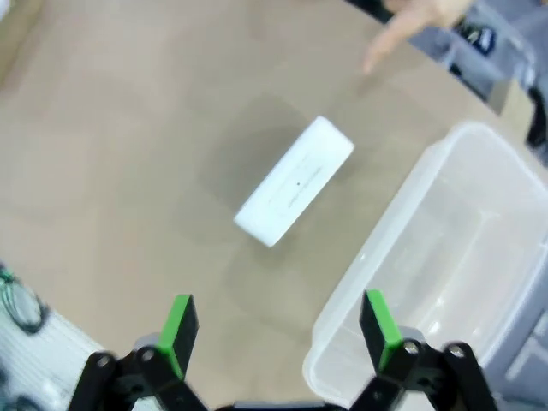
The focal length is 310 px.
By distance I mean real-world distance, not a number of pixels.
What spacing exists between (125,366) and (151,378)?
1.6 centimetres

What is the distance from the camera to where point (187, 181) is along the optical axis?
0.367 metres

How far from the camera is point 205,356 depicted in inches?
15.47

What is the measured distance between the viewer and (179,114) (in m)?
0.358

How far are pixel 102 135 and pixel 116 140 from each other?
0.081 feet

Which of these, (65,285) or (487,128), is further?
(65,285)

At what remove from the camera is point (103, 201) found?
0.369 m

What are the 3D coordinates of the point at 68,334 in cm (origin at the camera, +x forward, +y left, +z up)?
(53.4, 44.0, -26.2)

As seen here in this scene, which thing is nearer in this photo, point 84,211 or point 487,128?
point 487,128

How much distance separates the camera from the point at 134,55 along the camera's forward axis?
0.348 metres

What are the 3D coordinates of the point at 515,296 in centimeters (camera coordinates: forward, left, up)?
(29.3, -29.6, -10.4)

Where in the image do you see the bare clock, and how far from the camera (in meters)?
[294, 181], 0.295 meters

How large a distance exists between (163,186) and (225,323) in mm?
191

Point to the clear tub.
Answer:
(445, 248)

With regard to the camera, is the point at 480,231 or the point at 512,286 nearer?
the point at 512,286

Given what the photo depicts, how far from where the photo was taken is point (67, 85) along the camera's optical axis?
0.350 m

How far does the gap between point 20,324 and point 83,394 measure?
0.713m

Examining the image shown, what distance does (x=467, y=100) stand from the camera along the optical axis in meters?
0.356

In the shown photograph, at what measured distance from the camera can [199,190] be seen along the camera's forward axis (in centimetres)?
36.8
